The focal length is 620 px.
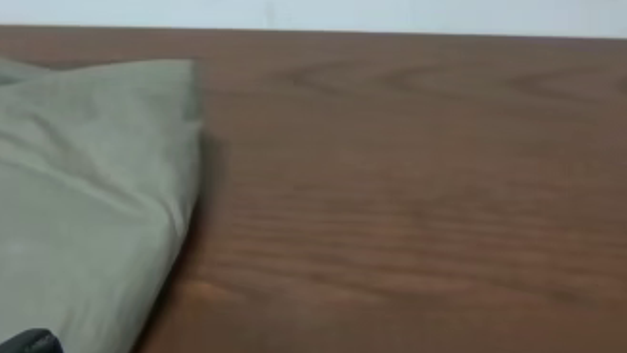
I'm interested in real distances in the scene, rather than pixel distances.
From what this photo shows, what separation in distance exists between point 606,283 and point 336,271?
149 mm

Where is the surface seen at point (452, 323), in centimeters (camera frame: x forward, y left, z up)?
(31.3, -7.1, -7.4)

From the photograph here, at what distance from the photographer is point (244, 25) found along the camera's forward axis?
0.605 m

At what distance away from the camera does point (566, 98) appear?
499mm

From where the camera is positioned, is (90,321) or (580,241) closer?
(90,321)

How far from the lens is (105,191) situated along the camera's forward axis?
1.024 feet

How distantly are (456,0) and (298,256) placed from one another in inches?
13.40

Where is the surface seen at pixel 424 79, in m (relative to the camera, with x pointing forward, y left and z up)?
(0.525, -0.096, 0.084)

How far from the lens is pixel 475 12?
0.582m

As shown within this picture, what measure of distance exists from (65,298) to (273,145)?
205mm

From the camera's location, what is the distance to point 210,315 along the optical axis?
320 millimetres

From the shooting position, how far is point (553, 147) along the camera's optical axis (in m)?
0.438

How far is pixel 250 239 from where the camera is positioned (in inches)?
14.41

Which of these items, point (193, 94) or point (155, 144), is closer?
point (155, 144)

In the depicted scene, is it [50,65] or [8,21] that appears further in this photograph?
[8,21]

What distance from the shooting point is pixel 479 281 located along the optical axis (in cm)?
33.5

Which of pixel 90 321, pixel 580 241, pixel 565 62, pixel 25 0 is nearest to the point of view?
pixel 90 321

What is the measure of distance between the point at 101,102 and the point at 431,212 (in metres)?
0.201

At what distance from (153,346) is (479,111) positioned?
30.2 cm

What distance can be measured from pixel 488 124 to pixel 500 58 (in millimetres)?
124

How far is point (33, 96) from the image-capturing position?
34.6 centimetres

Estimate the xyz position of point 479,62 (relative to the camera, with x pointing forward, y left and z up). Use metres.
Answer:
(0.553, -0.152, 0.105)

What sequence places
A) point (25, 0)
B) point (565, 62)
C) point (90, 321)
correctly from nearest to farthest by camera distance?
1. point (90, 321)
2. point (565, 62)
3. point (25, 0)
